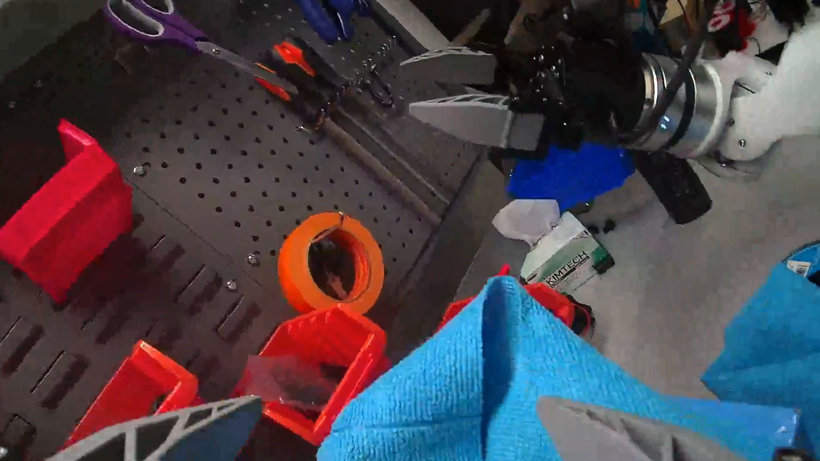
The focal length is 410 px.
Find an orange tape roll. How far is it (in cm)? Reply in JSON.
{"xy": [339, 228], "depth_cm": 45.5}
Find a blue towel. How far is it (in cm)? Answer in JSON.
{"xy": [799, 343], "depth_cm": 25.0}
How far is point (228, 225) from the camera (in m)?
0.45
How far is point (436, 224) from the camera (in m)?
0.60
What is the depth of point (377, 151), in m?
0.56
